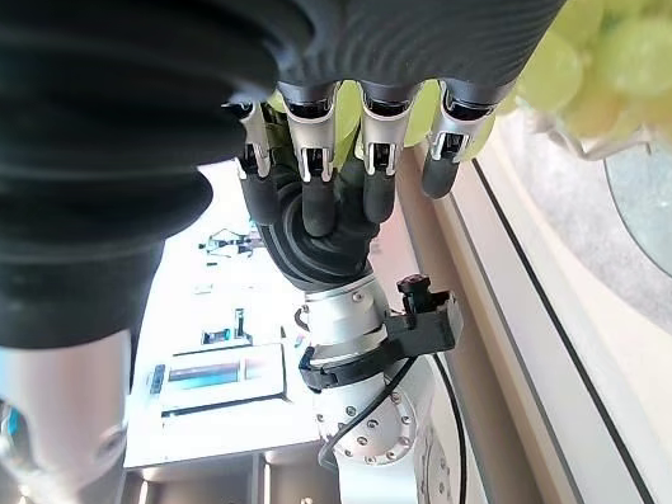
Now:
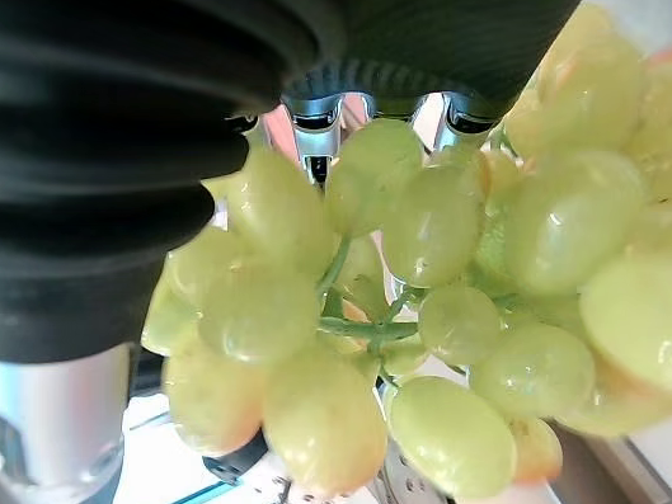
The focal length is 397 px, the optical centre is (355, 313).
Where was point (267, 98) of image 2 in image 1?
on the gripper
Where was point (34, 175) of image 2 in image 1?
on the gripper
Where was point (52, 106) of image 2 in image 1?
on the gripper
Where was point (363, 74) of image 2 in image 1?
on the gripper
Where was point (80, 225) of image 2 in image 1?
on the gripper
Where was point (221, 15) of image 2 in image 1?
on the gripper
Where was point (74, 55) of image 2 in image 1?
on the gripper
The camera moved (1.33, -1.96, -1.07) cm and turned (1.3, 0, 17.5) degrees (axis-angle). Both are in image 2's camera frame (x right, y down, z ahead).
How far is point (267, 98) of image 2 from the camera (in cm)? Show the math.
In image 1: it moves with the camera, so can't triangulate
Depth ≈ 7.1 cm
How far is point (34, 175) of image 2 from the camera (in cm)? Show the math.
In image 1: it moves with the camera, so can't triangulate
Depth ≈ 3.9 cm
